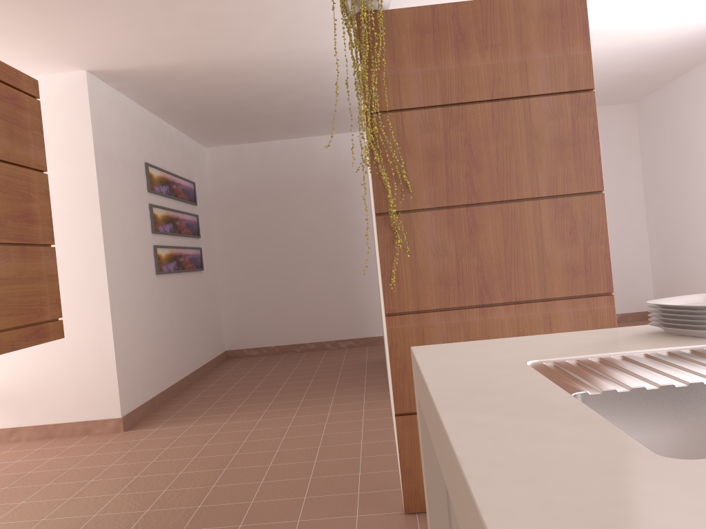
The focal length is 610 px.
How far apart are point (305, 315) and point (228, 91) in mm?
2997

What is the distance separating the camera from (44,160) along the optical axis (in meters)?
2.81

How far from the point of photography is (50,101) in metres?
4.20

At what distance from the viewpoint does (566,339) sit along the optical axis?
144cm

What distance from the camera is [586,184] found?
2.39 m

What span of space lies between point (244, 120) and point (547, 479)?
5800 millimetres

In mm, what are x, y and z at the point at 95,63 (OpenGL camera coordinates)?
(-1718, 1341, -4079)

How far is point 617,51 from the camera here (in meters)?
4.95

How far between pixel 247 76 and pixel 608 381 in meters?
4.18

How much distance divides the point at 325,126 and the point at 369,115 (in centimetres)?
444

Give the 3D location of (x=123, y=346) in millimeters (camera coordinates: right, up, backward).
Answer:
(-1635, -588, -4362)

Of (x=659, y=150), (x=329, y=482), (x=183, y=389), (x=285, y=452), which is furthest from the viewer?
(x=659, y=150)

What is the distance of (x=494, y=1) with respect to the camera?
2392 millimetres

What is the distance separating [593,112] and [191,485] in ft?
8.18

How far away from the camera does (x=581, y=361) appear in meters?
1.18

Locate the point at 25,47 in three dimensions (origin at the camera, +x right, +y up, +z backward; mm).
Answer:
(-1976, 1311, -3686)

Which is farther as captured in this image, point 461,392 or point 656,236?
point 656,236

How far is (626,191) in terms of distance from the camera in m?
7.03

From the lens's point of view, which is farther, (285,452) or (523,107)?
(285,452)

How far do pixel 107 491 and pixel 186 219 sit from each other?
3.50 metres

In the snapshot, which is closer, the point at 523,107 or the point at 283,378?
the point at 523,107

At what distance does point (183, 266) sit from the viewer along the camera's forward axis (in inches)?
232

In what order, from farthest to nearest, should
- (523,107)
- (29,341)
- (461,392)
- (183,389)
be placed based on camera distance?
(183,389), (29,341), (523,107), (461,392)
